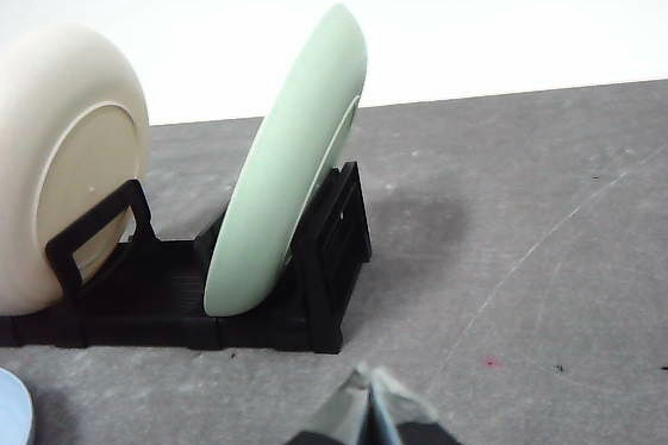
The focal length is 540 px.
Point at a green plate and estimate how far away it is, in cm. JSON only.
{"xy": [285, 173], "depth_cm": 24.2}
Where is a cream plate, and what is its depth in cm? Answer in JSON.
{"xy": [51, 149], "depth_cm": 30.2}
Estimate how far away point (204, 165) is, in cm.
63.7
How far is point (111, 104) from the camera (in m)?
0.346
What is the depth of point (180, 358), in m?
0.342
